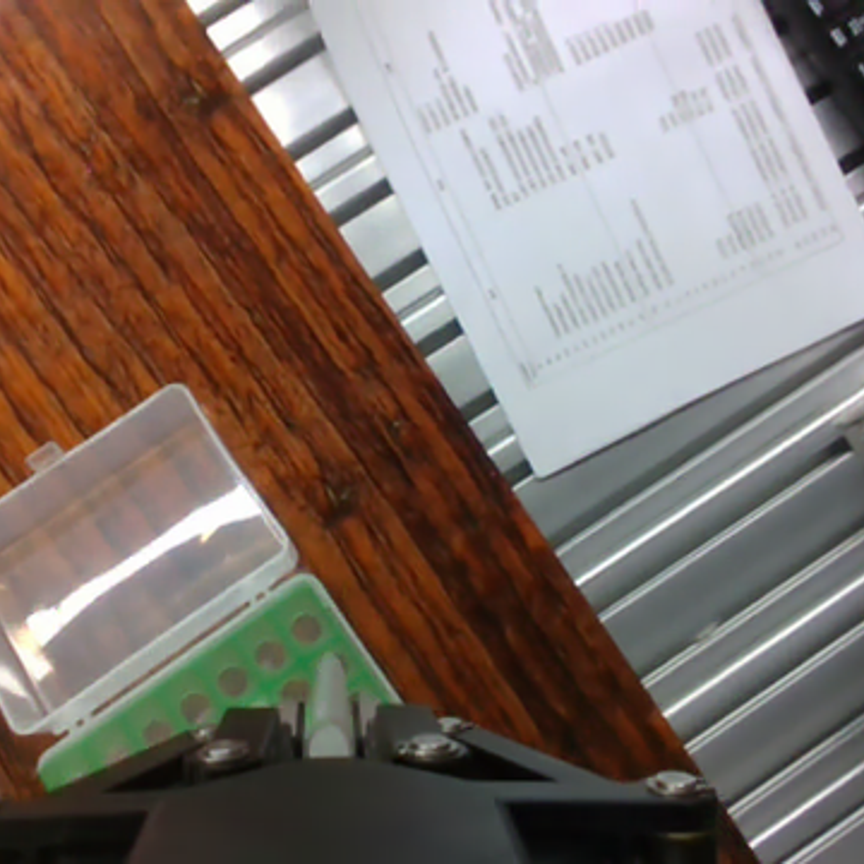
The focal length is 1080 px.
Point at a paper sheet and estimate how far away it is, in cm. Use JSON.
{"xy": [594, 133], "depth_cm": 55.1}
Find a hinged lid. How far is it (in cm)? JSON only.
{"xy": [104, 565], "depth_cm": 51.5}
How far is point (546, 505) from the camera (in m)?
0.547
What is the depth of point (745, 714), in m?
0.551
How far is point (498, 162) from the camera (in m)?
0.548
